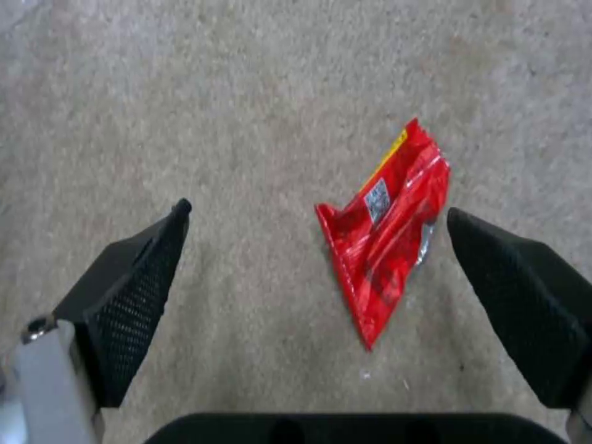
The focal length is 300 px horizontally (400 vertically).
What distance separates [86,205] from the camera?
17.3cm

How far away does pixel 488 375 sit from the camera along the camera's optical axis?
0.469 ft

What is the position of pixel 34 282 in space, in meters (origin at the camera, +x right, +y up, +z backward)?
(-0.147, -0.025, -0.167)

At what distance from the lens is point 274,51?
0.183 m

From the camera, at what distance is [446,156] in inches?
6.41

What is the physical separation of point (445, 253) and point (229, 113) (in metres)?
0.133

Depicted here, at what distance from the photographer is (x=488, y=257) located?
97 millimetres

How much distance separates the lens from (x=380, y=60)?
17.7 centimetres

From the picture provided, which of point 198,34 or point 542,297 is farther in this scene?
point 198,34

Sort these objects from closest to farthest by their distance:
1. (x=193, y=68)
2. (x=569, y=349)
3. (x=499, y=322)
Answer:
1. (x=569, y=349)
2. (x=499, y=322)
3. (x=193, y=68)

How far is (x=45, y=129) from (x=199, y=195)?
0.352 feet

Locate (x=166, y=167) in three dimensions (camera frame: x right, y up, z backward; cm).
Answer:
(-7.5, 2.4, -17.4)

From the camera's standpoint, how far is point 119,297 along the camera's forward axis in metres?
0.076

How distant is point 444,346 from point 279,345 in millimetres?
81

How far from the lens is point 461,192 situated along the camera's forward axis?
159 mm

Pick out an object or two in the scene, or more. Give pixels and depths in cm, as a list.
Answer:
- red wrapper [386,238]: 15.1 cm

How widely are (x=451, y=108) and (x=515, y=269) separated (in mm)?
105

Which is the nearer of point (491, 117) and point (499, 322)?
point (499, 322)
